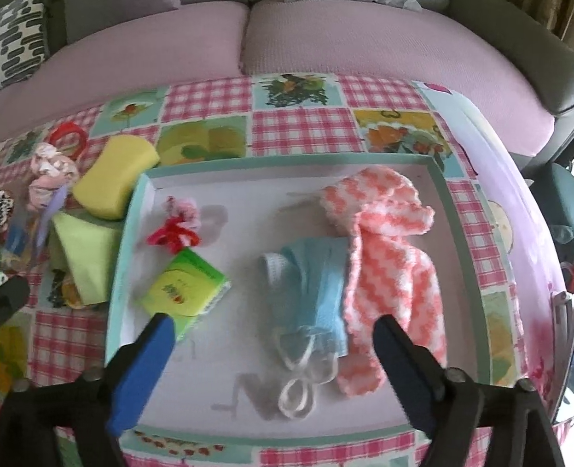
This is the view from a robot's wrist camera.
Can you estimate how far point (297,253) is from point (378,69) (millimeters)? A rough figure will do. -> 383 millimeters
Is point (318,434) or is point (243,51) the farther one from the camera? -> point (243,51)
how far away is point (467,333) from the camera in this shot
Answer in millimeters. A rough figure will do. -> 189 millimeters
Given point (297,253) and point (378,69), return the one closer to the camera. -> point (297,253)
